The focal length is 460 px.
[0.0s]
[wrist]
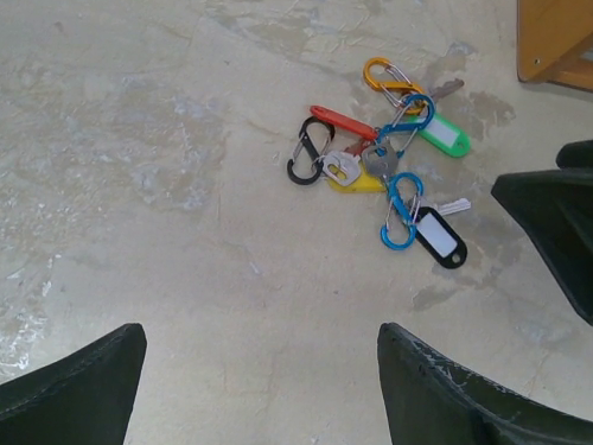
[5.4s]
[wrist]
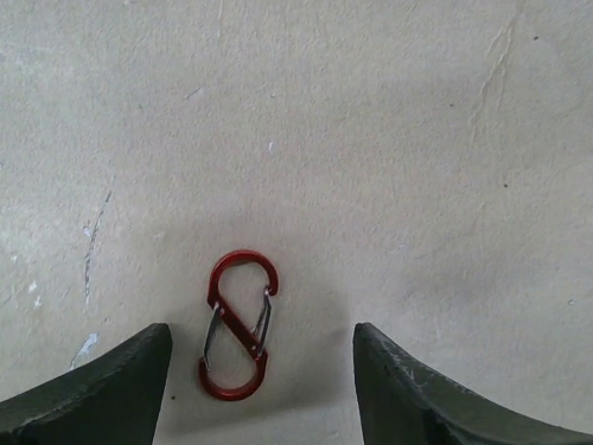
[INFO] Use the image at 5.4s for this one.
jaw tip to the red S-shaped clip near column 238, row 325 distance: 1 centimeter
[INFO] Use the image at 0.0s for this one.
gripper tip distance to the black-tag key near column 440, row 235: 20 centimeters
